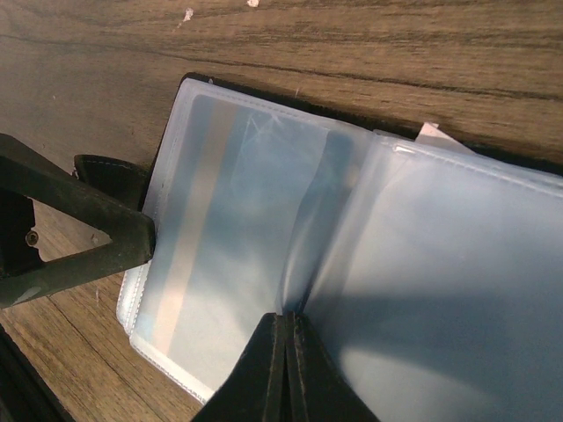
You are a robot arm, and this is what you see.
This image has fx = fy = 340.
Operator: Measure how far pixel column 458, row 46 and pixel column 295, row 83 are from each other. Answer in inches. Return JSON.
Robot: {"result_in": 1.8}
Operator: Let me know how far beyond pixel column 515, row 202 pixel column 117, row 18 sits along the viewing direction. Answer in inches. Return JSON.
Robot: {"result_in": 3.6}
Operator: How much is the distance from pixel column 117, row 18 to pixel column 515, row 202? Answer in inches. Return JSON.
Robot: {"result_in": 7.0}
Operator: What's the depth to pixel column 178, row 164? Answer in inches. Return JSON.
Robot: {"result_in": 4.4}
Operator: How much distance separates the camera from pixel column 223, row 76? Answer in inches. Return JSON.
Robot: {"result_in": 4.8}
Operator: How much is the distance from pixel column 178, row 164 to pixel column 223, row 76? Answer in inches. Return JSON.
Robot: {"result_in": 1.4}
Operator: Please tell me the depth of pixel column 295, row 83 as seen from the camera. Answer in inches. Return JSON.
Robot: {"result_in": 4.1}
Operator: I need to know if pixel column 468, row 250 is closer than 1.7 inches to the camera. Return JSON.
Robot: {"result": false}
